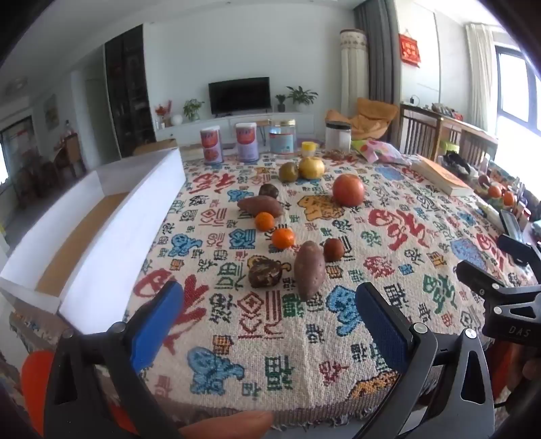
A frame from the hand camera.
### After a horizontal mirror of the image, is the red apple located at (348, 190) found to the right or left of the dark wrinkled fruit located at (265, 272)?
Left.

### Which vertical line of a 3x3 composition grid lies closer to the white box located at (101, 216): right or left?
Left.

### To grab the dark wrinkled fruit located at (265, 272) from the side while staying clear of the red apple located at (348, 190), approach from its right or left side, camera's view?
Left.

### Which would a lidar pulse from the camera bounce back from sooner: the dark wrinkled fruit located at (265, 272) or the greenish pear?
The dark wrinkled fruit.

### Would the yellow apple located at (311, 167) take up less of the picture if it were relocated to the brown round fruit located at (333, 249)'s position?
No.

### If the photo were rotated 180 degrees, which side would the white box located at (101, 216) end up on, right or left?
Right.

